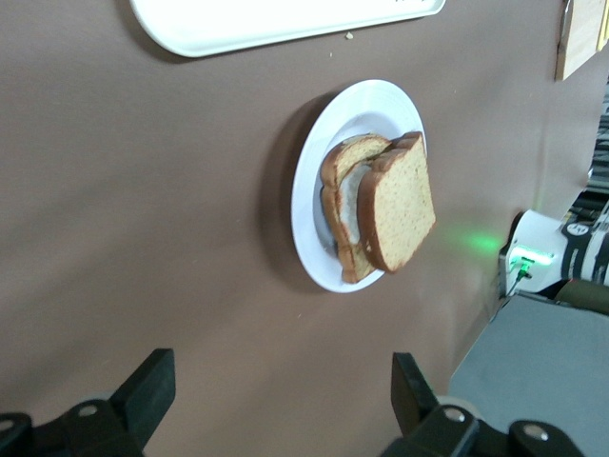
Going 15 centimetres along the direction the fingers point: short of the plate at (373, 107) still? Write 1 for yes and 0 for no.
1
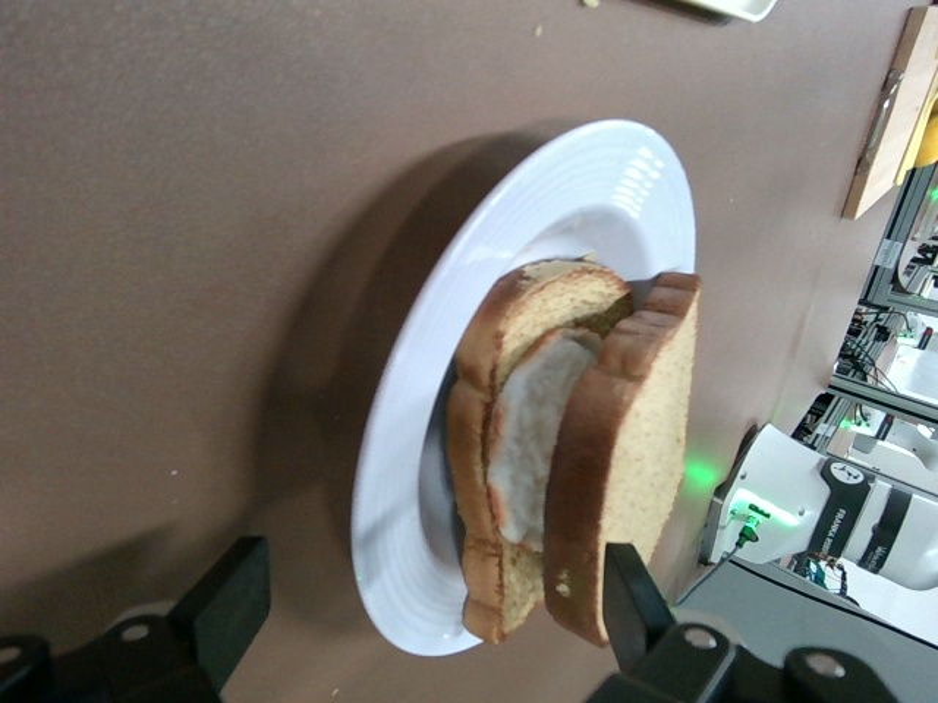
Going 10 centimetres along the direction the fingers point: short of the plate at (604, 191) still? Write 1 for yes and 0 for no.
0
